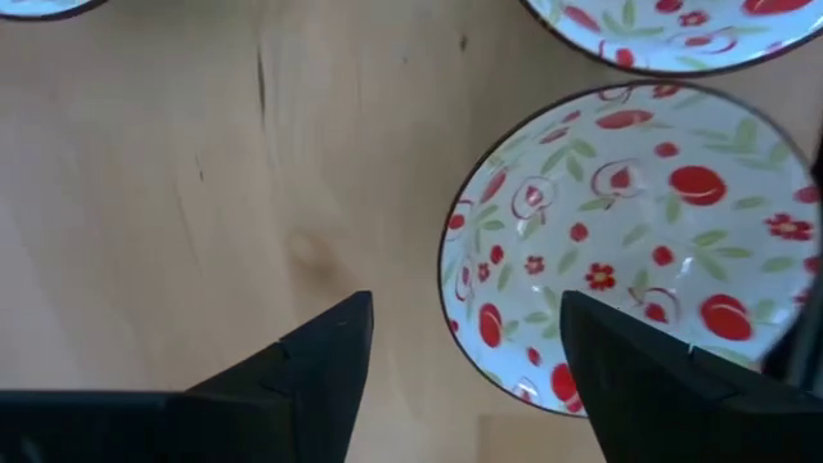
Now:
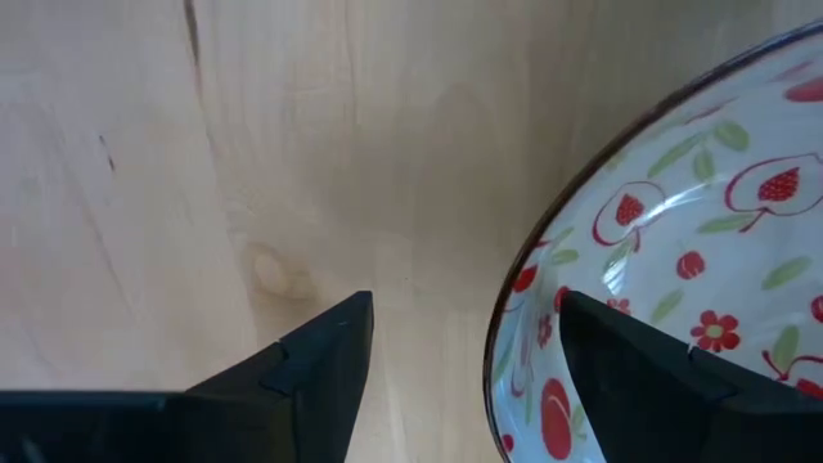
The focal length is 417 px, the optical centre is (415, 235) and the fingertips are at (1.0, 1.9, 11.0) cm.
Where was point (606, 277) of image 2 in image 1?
[526, 240]
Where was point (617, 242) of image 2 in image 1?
[529, 217]
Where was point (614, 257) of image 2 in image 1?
[529, 227]
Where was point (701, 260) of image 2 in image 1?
[585, 228]
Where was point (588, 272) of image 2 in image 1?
[513, 236]
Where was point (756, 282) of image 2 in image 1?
[619, 242]
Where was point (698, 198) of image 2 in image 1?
[576, 188]
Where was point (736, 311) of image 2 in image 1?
[611, 262]
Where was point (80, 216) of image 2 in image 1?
[175, 213]
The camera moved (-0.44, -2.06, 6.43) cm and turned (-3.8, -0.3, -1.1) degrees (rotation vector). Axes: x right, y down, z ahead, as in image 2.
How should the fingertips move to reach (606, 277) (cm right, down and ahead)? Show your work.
Same point in image 1: (526, 240)
Lens distortion: small
Without the rotation = (526, 240) rotated by (3.8, 0.3, 1.1) degrees = (529, 214)
Shift in x = 529 - 606 = -77 px
Pixels from centre = 529 - 415 = 114 px
Depth = (focal length · move right - pixels from centre · move ahead) / shift = (417 · (-0.44) - 114 · 6.43) / (-77) = (-183.48 - 733.02) / (-77) = -916.5 / (-77) = 11.9 cm
Right of the camera = (x - centre x) · depth / focal length = (606 - 415) · 11.9 / 417 = 5.5 cm
Down from the camera = (y - centre y) · depth / focal length = (277 - 235) · 11.9 / 417 = 1.2 cm
Offset = (right, down, depth) - fingertips = (5.5, 1.2, 11.9) - (1.0, 1.9, 11.0) = (4.5, -0.7, 0.9) cm
If I closed now, would that point be between the fingertips? maybe
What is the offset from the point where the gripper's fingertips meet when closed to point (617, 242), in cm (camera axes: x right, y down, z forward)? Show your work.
Same point in image 1: (529, 217)
Lens distortion: small
Without the rotation = (529, 217) rotated by (3.8, 0.3, 1.1) degrees = (533, 191)
Shift in x = 533 - 617 = -84 px
Pixels from centre = 533 - 415 = 118 px
Depth = (focal length · move right - pixels from centre · move ahead) / shift = (417 · (-0.44) - 118 · 6.43) / (-84) = (-183.48 - 758.74) / (-84) = -942.22 / (-84) = 11.2 cm
Right of the camera = (x - centre x) · depth / focal length = (617 - 415) · 11.2 / 417 = 5.4 cm
Down from the camera = (y - centre y) · depth / focal length = (242 - 235) · 11.2 / 417 = 0.2 cm
Offset = (right, down, depth) - fingertips = (5.4, 0.2, 11.2) - (1.0, 1.9, 11.0) = (4.4, -1.7, 0.2) cm
If I closed now, would that point be between the fingertips? maybe
